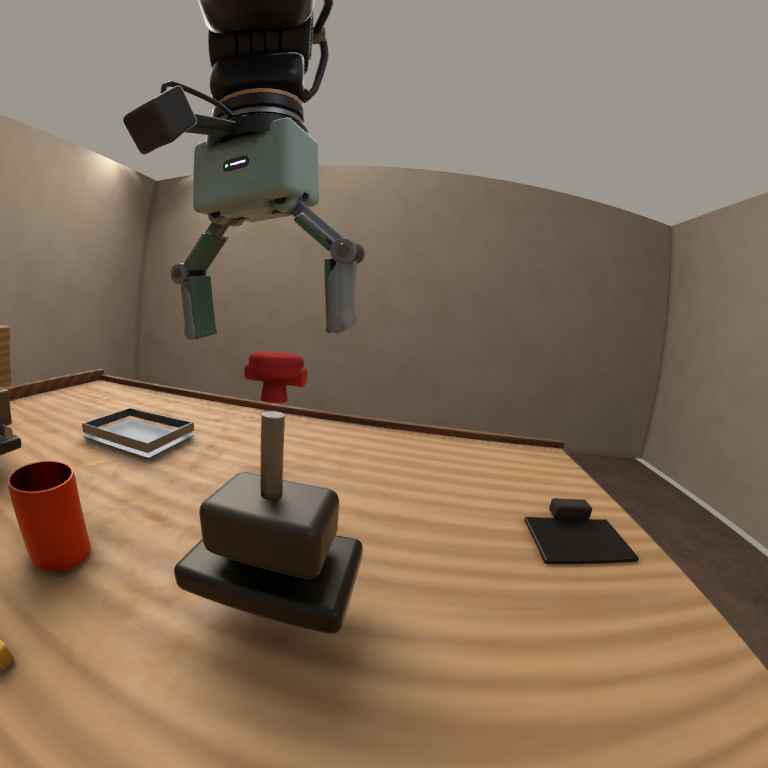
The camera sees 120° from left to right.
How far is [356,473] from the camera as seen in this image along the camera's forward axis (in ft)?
1.928

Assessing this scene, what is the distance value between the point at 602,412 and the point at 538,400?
734 mm

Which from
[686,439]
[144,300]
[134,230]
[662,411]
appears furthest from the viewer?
[144,300]

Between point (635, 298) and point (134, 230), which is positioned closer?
point (635, 298)

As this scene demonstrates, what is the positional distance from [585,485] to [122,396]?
3.672 feet

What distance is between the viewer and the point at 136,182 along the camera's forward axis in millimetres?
2992

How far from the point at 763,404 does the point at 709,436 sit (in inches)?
26.12

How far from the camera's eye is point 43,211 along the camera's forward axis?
192.9cm

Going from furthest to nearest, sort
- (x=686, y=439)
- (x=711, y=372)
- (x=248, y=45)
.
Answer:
1. (x=686, y=439)
2. (x=711, y=372)
3. (x=248, y=45)

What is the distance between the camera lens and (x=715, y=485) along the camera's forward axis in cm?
202.8

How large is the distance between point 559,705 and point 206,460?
1.882 ft

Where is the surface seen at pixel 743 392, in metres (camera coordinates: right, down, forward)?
(2.772, 0.066, 1.854)

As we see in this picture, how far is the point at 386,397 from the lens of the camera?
11.241 feet

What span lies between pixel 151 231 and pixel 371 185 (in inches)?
102.68

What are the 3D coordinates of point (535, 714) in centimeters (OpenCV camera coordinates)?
(10.8, 23.5, 16.9)

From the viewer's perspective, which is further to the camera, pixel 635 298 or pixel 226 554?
pixel 635 298

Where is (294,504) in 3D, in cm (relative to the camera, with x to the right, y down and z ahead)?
(-6.1, 8.2, 23.6)

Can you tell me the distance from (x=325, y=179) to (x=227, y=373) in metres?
2.194

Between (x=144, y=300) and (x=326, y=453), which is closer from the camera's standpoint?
(x=326, y=453)

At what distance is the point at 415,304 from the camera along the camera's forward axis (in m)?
3.264

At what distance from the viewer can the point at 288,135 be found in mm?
171

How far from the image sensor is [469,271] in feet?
10.383

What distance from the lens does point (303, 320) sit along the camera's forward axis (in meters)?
3.395
